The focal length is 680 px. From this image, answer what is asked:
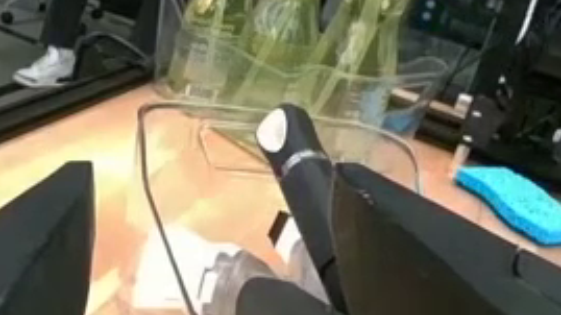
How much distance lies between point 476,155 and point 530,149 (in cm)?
5.4

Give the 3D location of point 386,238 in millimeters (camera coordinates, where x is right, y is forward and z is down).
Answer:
(13, 89, 10)

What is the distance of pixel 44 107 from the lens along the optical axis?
0.540 meters

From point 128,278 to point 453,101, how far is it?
532 millimetres

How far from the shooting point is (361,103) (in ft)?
1.972

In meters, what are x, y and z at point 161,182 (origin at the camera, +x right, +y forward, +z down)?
(-0.092, 0.516, 0.019)

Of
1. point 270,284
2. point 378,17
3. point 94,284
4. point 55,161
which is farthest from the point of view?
point 378,17

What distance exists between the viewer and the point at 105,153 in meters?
0.527

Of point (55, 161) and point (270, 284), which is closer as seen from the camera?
point (270, 284)

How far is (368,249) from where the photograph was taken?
95 mm

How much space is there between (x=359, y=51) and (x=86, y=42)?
297mm

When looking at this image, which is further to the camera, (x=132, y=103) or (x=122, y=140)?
(x=132, y=103)

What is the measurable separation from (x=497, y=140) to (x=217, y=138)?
311 millimetres

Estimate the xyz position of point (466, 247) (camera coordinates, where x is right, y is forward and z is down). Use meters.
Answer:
(0.020, 0.081, 0.010)

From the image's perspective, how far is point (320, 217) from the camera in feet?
1.140

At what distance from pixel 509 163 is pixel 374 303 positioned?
0.691 m

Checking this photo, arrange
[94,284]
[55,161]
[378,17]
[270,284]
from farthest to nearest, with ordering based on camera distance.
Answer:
[378,17], [55,161], [94,284], [270,284]

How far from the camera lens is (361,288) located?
0.098 m

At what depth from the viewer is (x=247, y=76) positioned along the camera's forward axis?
65.5 centimetres

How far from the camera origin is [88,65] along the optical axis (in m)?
0.660

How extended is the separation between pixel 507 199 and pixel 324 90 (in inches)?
7.58

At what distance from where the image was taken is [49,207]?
0.085 metres
